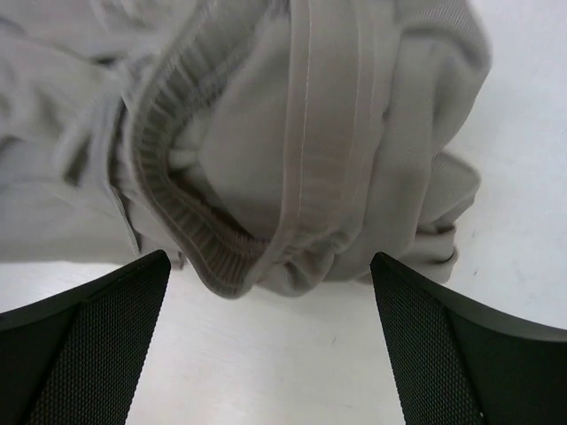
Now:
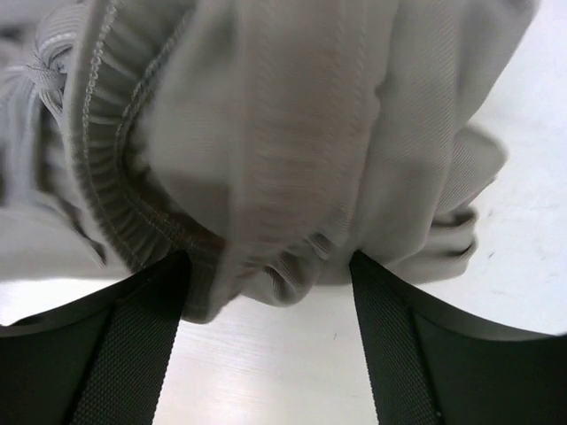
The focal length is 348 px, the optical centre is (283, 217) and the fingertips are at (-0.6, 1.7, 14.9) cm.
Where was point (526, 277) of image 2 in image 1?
[508, 296]
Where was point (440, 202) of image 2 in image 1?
[424, 213]
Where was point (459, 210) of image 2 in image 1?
[442, 223]
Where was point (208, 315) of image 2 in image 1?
[239, 292]
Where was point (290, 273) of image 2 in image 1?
[306, 265]
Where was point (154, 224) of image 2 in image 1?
[201, 215]
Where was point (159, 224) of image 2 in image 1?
[204, 215]
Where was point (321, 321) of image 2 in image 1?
[321, 323]
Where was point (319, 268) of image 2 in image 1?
[330, 263]
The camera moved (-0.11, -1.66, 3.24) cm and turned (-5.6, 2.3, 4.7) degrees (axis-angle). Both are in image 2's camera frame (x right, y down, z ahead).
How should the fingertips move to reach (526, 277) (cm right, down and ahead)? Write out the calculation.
Same point in image 1: (508, 296)
Lens distortion: small
With the camera's turn undone = (508, 296) rotated by (5.6, -2.3, -4.7) degrees = (490, 242)
Parallax in x = 490 - 526 = -36 px
Pixels from centre = 490 - 283 = 207 px
Depth = (focal length * move right - pixels from centre * move ahead) / parallax = (348 * (-0.11) - 207 * 3.24) / (-36) = (-38.28 - 670.68) / (-36) = -708.96 / (-36) = 19.7 cm
Right of the camera ≈ 14.0 cm
Down from the camera ≈ 3.4 cm
From the fingertips = (right, down, depth) - fingertips = (14.0, 3.4, 19.7) - (-0.6, 1.7, 14.9) = (14.6, 1.7, 4.8) cm
Would the fingertips close on that exact spot? no
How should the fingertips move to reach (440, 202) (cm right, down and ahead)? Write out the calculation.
Same point in image 1: (424, 213)
Lens distortion: small
With the camera's turn undone = (424, 213) rotated by (5.6, -2.3, -4.7) degrees = (407, 168)
Parallax in y = 168 - 202 = -34 px
Pixels from centre = 168 - 217 = -49 px
Depth = (focal length * move down - pixels from centre * move ahead) / parallax = (348 * (-1.66) - (-49) * 3.24) / (-34) = (-577.68 - (-158.76)) / (-34) = -418.92 / (-34) = 12.3 cm
Right of the camera = (x - centre x) * depth / focal length = (440 - 283) * 12.3 / 348 = 5.5 cm
Down from the camera = (y - centre y) * depth / focal length = (202 - 217) * 12.3 / 348 = -0.5 cm
From the fingertips = (right, down, depth) - fingertips = (5.5, -0.5, 12.3) - (-0.6, 1.7, 14.9) = (6.1, -2.2, -2.6) cm
Would the fingertips close on that exact spot? no
